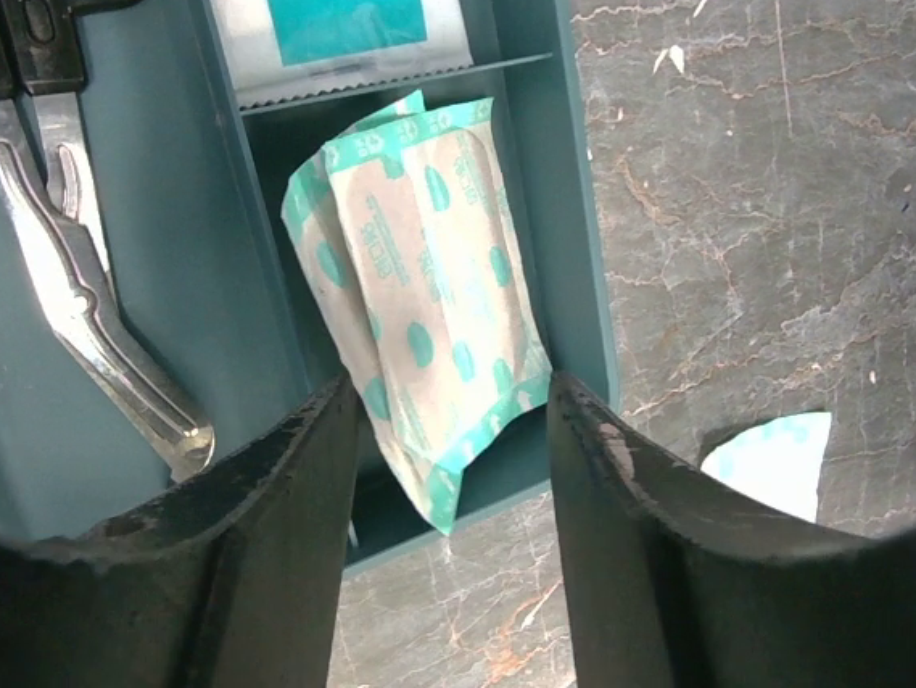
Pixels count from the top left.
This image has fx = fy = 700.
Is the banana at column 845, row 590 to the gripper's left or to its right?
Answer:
I can't find the banana in this picture.
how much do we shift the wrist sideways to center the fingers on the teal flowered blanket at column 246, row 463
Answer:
I don't see any teal flowered blanket in this image.
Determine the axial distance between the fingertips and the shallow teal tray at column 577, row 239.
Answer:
around 45 millimeters
